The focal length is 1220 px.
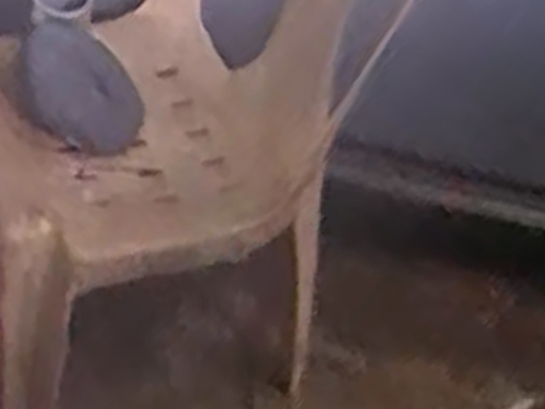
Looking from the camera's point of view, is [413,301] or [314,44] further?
[413,301]

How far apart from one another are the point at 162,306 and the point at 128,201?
386 millimetres

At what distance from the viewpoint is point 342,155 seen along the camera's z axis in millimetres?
1735

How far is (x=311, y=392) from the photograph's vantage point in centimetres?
163.5

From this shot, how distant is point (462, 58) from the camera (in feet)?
5.132

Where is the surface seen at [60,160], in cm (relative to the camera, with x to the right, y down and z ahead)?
(-22.5, -4.7, 127.5)

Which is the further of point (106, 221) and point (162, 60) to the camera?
point (162, 60)

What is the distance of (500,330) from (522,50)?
17.09 inches

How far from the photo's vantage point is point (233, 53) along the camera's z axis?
56.29 inches

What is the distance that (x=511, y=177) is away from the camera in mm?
1634

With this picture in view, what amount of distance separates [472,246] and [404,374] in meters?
0.337

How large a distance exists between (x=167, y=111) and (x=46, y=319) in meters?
0.324

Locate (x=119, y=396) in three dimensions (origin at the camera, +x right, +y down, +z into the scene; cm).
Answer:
(-19.3, 24.1, 153.3)

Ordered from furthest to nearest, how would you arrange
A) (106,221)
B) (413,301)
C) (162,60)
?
(413,301) → (162,60) → (106,221)

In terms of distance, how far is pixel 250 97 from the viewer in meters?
1.422

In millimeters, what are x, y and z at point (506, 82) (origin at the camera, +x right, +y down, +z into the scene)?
(292, -154, 1546)

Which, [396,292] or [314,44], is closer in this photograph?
[314,44]

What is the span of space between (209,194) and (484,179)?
50.8cm

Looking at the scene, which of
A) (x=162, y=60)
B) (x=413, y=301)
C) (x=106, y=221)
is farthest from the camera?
(x=413, y=301)

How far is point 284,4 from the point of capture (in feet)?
4.489

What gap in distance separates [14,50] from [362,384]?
25.98 inches

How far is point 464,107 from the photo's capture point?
160.6 centimetres

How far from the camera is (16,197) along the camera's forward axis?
4.050 feet
